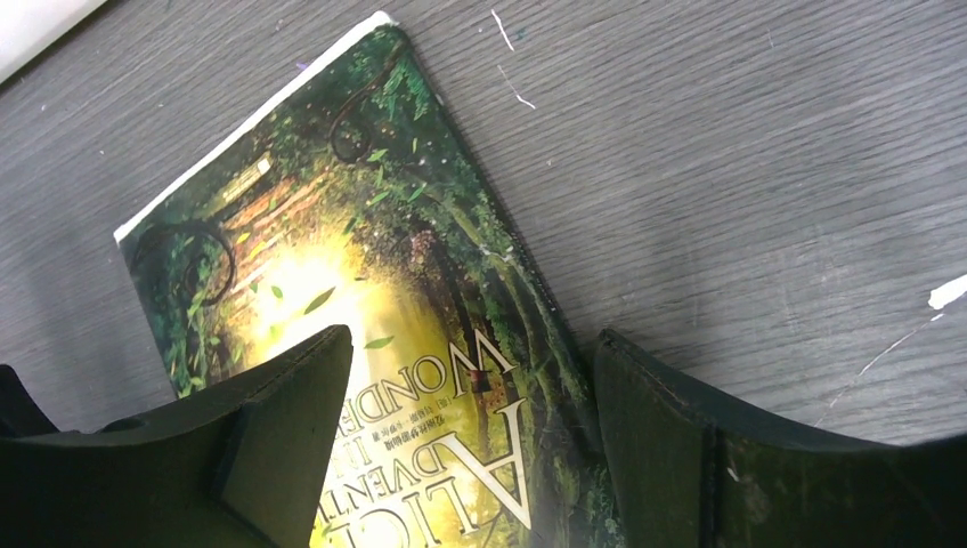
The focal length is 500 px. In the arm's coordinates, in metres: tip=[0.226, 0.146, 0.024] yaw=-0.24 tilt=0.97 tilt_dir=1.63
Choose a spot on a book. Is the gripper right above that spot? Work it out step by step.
Book: pixel (331, 225)
Spot straight below the gripper: (475, 338)
Error right in the picture: about -0.052 m
Error up in the picture: about 0.038 m
Picture right, in the arm's axes = (cos(yaw), sin(yaw)) = (cos(-0.24), sin(-0.24)) = (0.971, -0.238)
Picture up, in the arm's axes = (-sin(yaw), cos(yaw)) = (0.238, 0.971)
Move = error right * picture right + error up * picture up = -0.052 * (0.971, -0.238) + 0.038 * (0.238, 0.971) = (-0.041, 0.049) m
Goal = tip + move = (0.226, 0.146) + (-0.041, 0.049) = (0.185, 0.195) m
Length of the move = sqrt((-0.041)^2 + 0.049^2) = 0.064 m
Lined up (within 0.02 m)? 0.064 >= 0.02, so no
